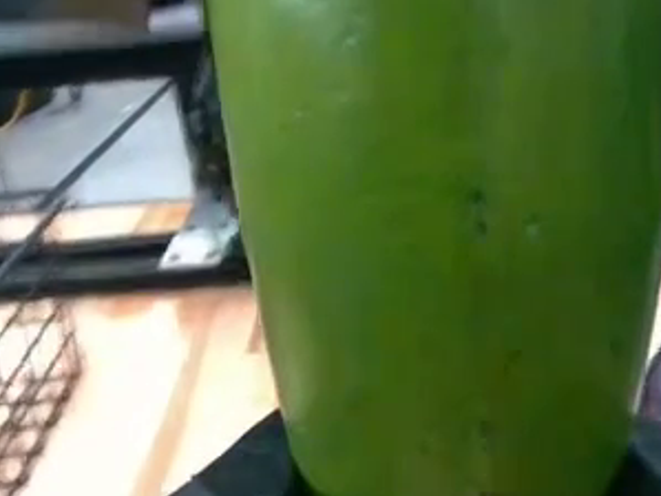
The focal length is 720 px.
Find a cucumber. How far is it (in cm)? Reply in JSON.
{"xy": [441, 21], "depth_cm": 5.7}
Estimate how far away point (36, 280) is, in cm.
58.3
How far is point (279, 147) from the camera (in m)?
0.07
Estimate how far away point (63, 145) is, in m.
3.45
